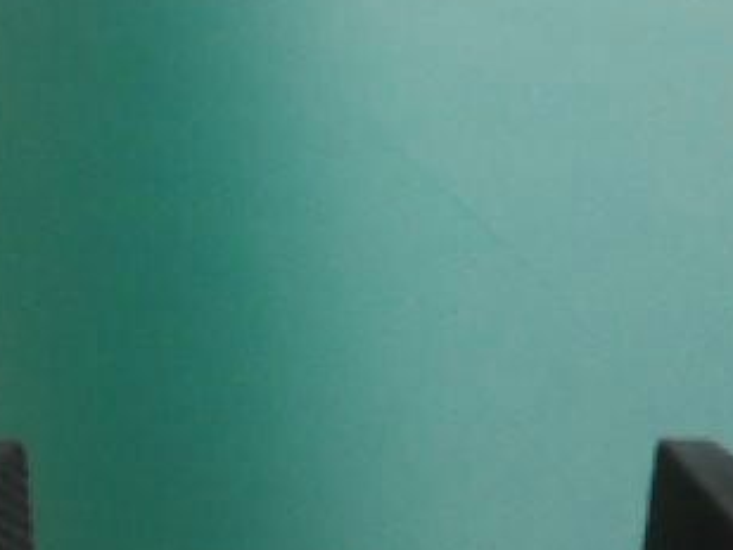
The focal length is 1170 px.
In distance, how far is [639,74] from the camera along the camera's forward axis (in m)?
0.491

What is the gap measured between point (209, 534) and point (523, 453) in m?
0.102

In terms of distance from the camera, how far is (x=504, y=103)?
0.483 metres

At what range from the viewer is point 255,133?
1.561 feet

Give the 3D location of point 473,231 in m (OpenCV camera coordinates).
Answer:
(0.040, -0.017, 0.440)

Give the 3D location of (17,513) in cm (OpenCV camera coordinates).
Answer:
(-3.4, 2.3, 11.5)

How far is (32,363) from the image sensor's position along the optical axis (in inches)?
16.03

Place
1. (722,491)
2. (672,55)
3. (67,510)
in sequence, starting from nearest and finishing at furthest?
(722,491) < (67,510) < (672,55)

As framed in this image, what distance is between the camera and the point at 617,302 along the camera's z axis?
0.417m

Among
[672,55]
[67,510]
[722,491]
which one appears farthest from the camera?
[672,55]

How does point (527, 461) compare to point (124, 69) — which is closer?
point (527, 461)

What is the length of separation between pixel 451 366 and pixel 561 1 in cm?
20.4

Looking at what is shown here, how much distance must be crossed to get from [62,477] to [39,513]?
0.013 metres

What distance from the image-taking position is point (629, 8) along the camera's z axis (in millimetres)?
518

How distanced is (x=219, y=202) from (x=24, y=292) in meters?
0.080

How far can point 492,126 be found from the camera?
1.556 feet

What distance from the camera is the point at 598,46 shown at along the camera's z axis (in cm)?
50.3

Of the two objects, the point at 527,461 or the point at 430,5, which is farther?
the point at 430,5

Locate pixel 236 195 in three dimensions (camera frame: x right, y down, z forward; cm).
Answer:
(-5.1, -3.1, 45.4)

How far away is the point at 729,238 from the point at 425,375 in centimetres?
12.7

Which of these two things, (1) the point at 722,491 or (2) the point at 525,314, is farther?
(2) the point at 525,314

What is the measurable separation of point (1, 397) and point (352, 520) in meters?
0.129

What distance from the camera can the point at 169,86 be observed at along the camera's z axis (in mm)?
496
